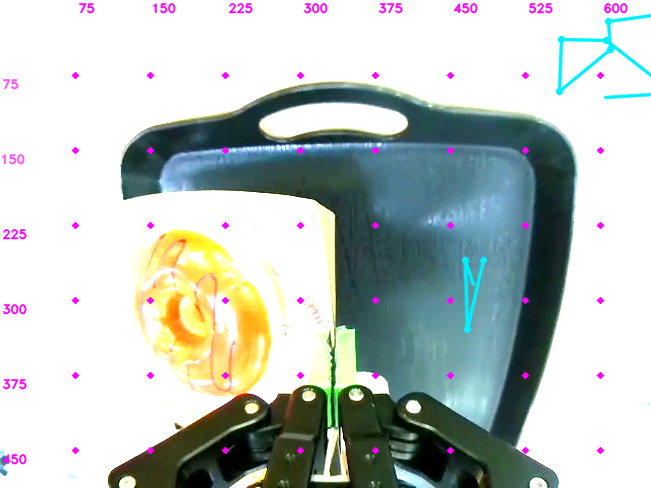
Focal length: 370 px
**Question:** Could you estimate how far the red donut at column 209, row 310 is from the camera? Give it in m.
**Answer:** 0.160 meters

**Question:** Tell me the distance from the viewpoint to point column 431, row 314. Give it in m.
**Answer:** 0.236 meters

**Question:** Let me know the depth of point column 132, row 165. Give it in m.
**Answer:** 0.217 meters

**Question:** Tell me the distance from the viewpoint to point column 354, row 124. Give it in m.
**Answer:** 0.205 meters

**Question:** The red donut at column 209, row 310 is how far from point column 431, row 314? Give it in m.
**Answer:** 0.145 meters

